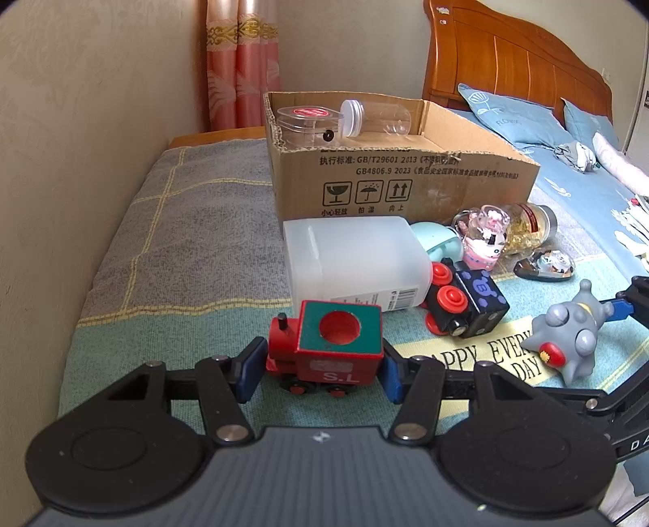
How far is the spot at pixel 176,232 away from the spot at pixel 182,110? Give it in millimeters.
Approx. 402 millimeters.
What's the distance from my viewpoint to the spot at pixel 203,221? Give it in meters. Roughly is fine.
Approx. 0.25 meters.
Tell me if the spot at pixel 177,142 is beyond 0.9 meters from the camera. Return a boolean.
False
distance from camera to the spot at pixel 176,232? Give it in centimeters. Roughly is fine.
Approx. 24 centimeters.
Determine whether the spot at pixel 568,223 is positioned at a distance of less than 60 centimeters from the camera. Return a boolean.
True
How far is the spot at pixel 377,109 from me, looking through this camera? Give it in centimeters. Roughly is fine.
Approx. 39 centimeters.
